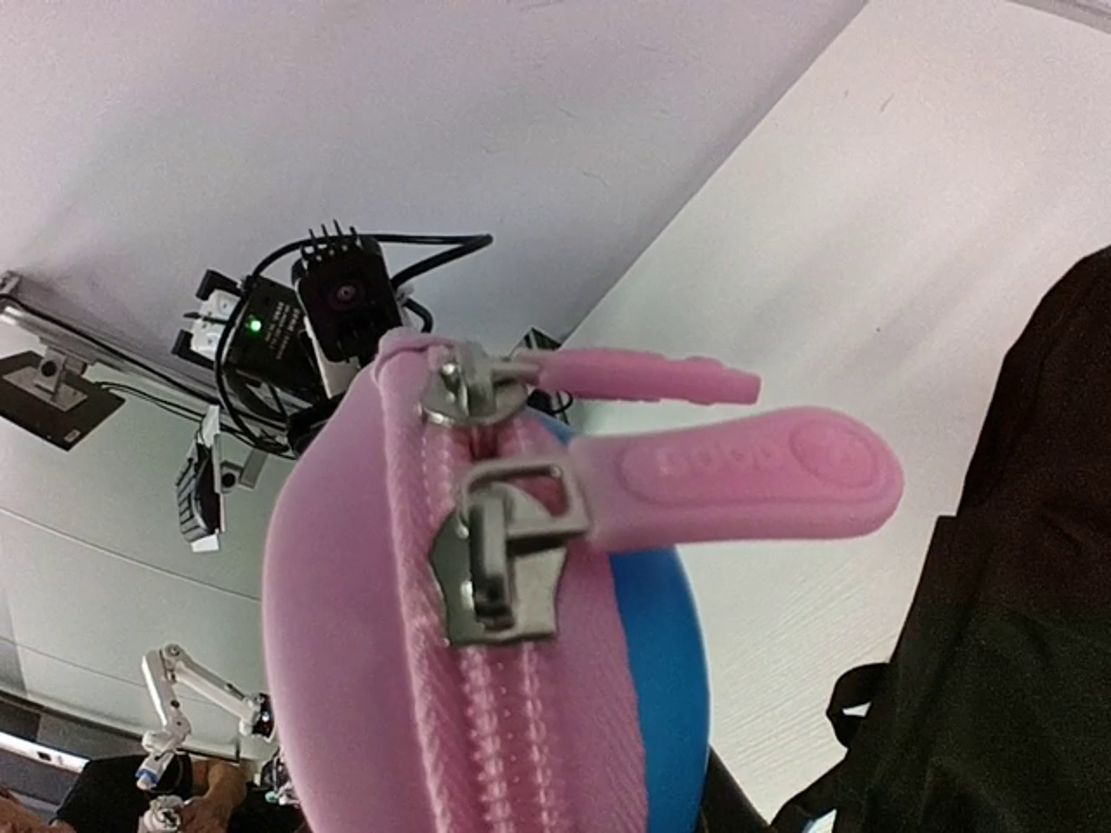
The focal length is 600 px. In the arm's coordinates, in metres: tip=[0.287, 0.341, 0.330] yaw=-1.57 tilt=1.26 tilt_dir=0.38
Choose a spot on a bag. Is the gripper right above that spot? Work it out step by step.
Bag: pixel (981, 736)
Spot straight below the gripper: (931, 712)
Gap right in the picture ~ 0.025 m
Gap up in the picture ~ -0.019 m
Picture right, in the arm's axes = (cos(yaw), sin(yaw)) = (cos(-1.57), sin(-1.57)) = (0.001, -1.000)
Picture up, in the arm's axes = (-sin(yaw), cos(yaw)) = (1.000, 0.001)
Move = gap right * picture right + gap up * picture up = 0.025 * (0.001, -1.000) + (-0.019) * (1.000, 0.001) = (-0.019, -0.025) m
New position = tip + move = (0.287, 0.341) + (-0.019, -0.025) = (0.268, 0.316) m
Distance to move = sqrt((-0.019)**2 + (-0.025)**2) = 0.031 m
Lined up (within 0.02 m)? 0.031 >= 0.02, so no
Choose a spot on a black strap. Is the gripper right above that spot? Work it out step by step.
Black strap: pixel (858, 686)
Spot straight below the gripper: (931, 712)
Gap right in the picture ~ -0.058 m
Gap up in the picture ~ 0.031 m
Picture right, in the arm's axes = (cos(yaw), sin(yaw)) = (cos(-1.57), sin(-1.57)) = (0.001, -1.000)
Picture up, in the arm's axes = (-sin(yaw), cos(yaw)) = (1.000, 0.001)
Move = gap right * picture right + gap up * picture up = -0.058 * (0.001, -1.000) + 0.031 * (1.000, 0.001) = (0.031, 0.058) m
New position = tip + move = (0.287, 0.341) + (0.031, 0.058) = (0.318, 0.399) m
Distance to move = sqrt(0.031**2 + 0.058**2) = 0.066 m
Lined up (within 0.02 m)? 0.066 >= 0.02, so no
